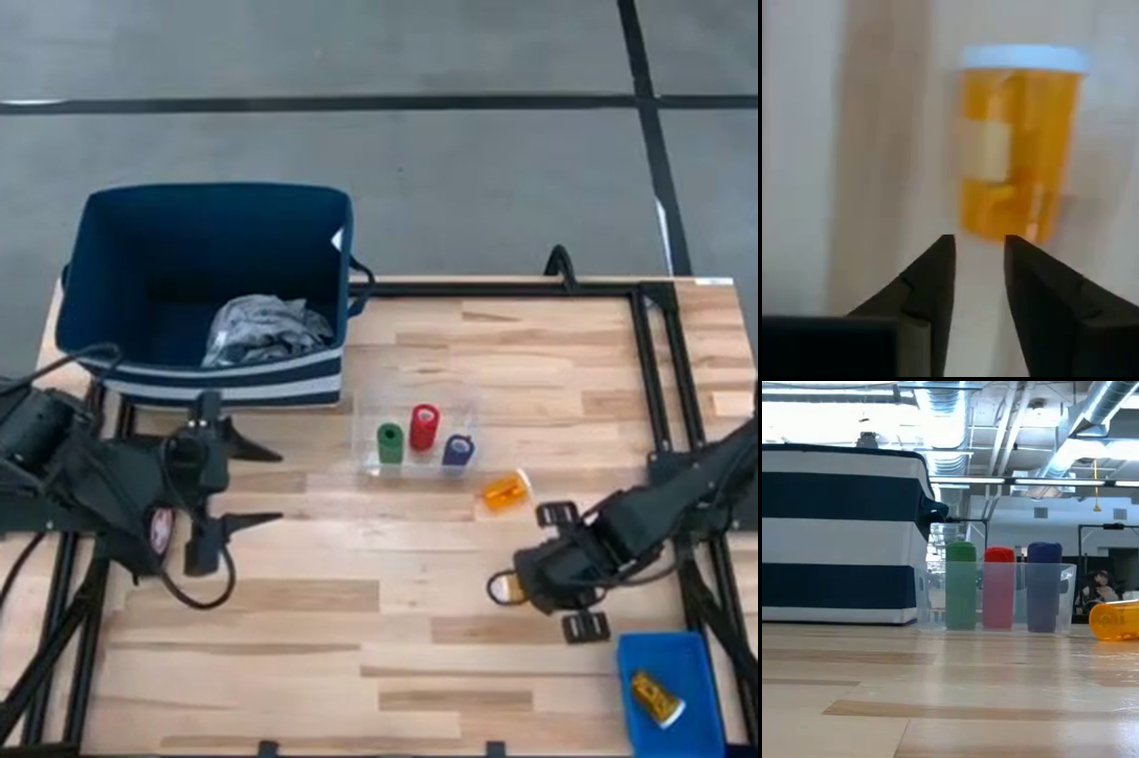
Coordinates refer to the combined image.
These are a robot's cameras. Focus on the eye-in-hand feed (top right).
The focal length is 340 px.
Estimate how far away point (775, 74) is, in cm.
15.6
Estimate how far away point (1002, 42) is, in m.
0.14
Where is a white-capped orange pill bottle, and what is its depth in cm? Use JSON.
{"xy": [1015, 157], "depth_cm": 13.2}
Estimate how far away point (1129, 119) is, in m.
0.14
